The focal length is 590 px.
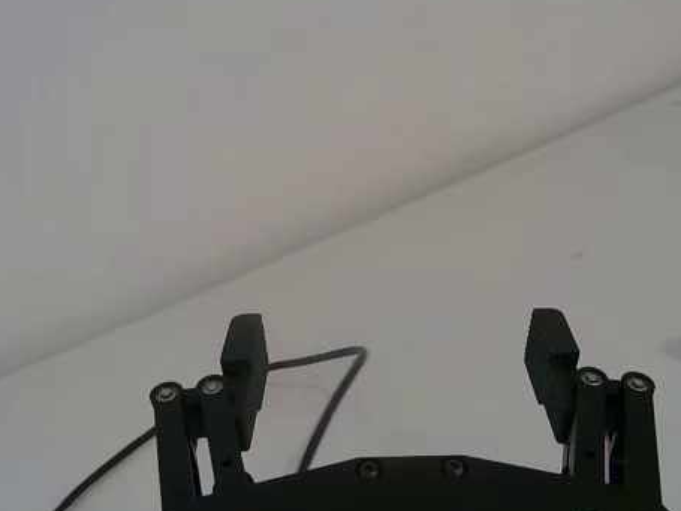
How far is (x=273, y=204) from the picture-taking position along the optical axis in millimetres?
548

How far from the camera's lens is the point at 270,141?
21.02 inches

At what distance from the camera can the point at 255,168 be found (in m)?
0.533

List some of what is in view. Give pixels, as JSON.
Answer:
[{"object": "cable", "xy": [331, 402]}]

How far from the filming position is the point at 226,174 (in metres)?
0.523

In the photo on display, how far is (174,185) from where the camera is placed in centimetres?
50.5
